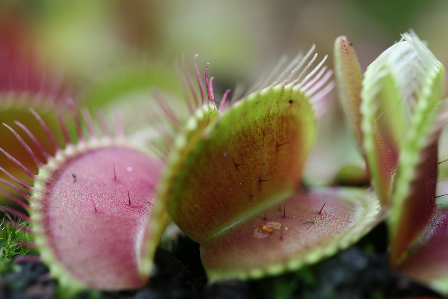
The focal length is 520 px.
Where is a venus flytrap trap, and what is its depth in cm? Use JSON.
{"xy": [259, 182], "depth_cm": 5.9}
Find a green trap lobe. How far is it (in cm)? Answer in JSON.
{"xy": [243, 163], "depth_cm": 5.5}
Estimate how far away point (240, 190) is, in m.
0.06
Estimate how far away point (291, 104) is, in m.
0.06
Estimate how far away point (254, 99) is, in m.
0.05
